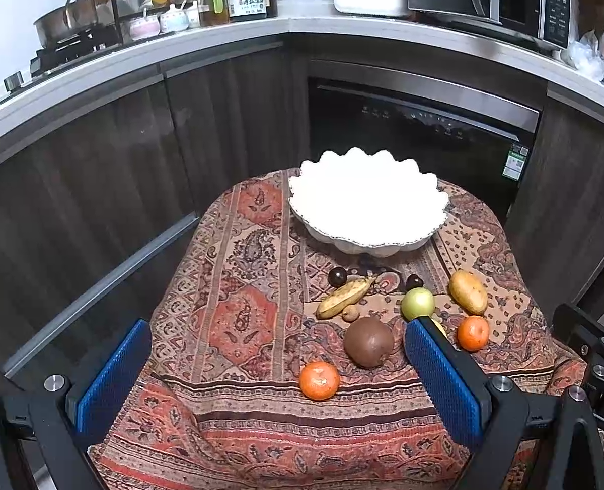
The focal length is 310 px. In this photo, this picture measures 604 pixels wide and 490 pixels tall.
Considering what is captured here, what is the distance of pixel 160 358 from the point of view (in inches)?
14.13

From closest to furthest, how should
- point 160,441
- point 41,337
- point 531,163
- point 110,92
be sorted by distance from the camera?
point 160,441
point 110,92
point 41,337
point 531,163

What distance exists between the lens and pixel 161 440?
25.2 centimetres

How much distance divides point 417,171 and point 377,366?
393 mm

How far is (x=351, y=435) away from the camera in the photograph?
11.66 inches

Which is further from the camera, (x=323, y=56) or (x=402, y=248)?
(x=323, y=56)

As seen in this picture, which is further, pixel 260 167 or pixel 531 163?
pixel 260 167

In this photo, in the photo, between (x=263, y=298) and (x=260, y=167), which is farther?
(x=260, y=167)

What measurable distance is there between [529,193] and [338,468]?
0.68m

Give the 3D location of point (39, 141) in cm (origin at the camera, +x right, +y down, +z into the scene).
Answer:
(-39.6, -15.3, 32.3)

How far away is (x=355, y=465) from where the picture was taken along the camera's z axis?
27.6 cm

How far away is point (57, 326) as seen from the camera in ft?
1.49

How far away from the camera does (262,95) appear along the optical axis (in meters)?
0.71

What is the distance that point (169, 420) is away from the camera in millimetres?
270

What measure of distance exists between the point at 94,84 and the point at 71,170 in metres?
0.15

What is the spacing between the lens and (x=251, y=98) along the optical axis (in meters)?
0.68

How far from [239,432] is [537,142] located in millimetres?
749

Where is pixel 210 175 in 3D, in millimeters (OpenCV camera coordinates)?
(-211, -160, 679)

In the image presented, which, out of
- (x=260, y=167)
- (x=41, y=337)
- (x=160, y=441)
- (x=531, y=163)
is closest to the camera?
(x=160, y=441)

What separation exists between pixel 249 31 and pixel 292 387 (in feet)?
2.21

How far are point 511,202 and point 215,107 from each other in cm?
72.3

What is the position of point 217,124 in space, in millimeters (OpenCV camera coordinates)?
(-185, -266, 630)

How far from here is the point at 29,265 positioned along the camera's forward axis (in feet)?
1.23
